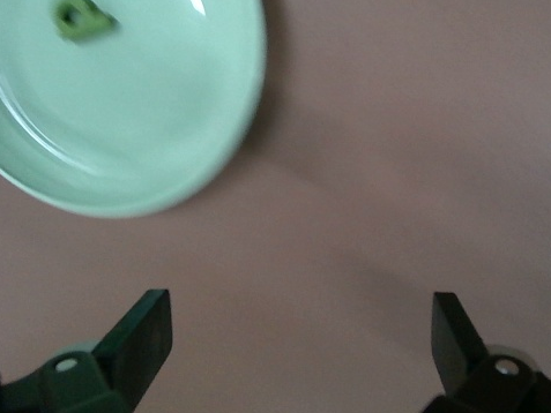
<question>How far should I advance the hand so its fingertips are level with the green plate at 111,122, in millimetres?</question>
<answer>around 107 mm</answer>
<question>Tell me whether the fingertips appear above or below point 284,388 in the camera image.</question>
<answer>above</answer>
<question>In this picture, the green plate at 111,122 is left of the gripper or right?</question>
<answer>left</answer>
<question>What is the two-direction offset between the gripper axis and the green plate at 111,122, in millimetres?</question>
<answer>left: 120 mm, up: 68 mm</answer>
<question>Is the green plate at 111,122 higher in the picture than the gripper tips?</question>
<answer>yes</answer>
